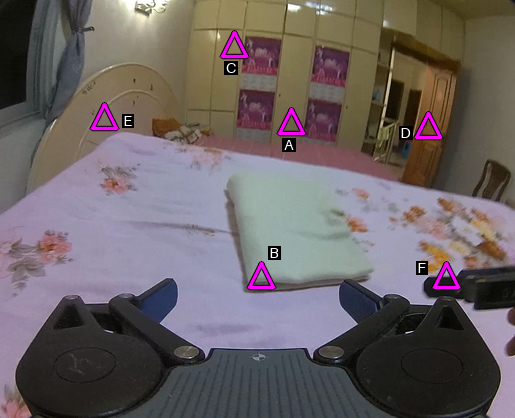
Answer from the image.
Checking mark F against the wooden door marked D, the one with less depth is mark F.
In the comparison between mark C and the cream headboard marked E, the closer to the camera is the cream headboard marked E.
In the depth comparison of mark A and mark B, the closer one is mark B.
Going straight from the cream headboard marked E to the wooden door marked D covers 363 cm.
